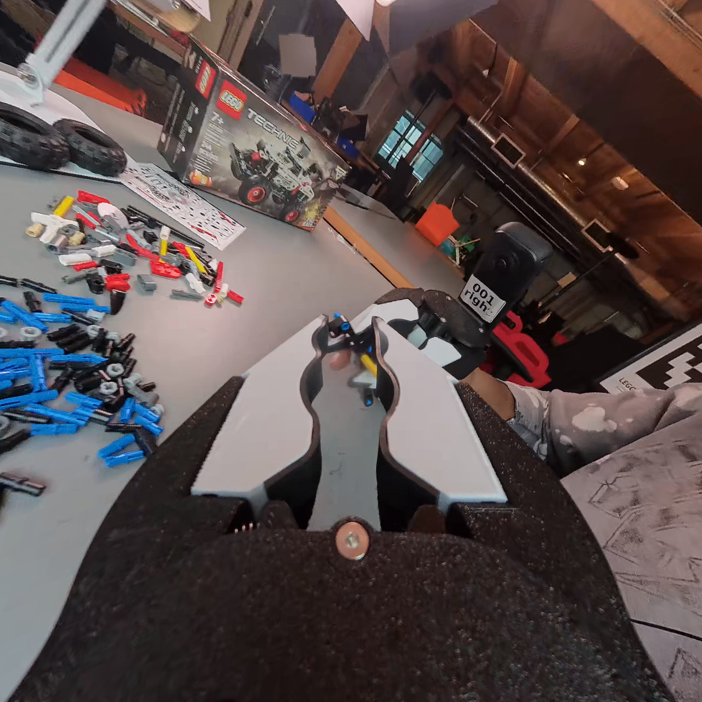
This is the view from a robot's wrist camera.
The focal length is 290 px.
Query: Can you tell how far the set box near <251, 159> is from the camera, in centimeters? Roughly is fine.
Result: 43 centimeters
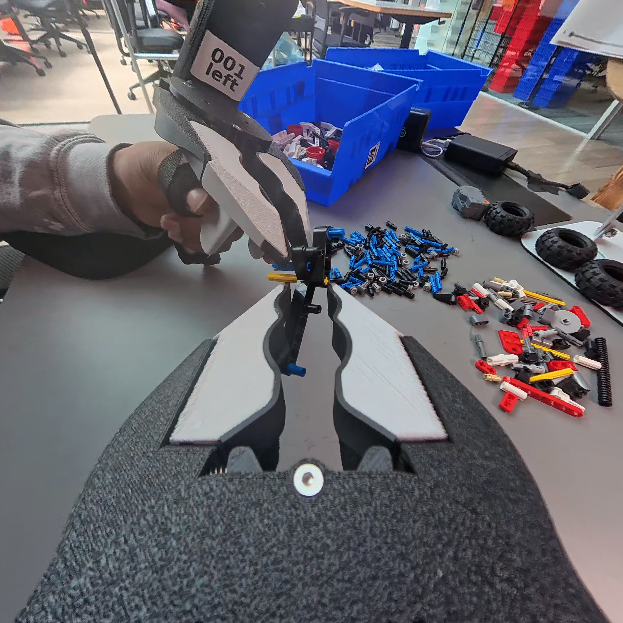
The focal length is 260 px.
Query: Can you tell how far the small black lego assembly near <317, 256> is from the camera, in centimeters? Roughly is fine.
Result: 12 centimeters
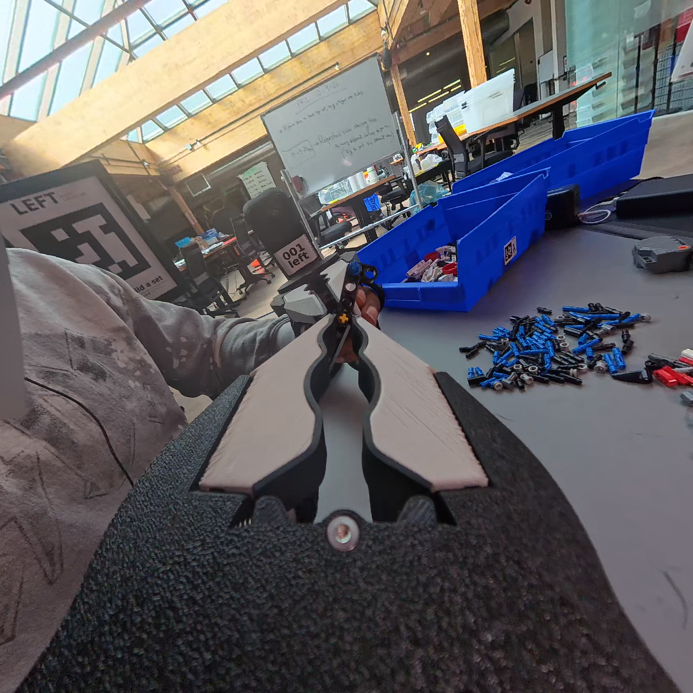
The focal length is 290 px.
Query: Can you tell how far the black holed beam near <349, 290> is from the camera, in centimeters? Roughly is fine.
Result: 16 centimeters
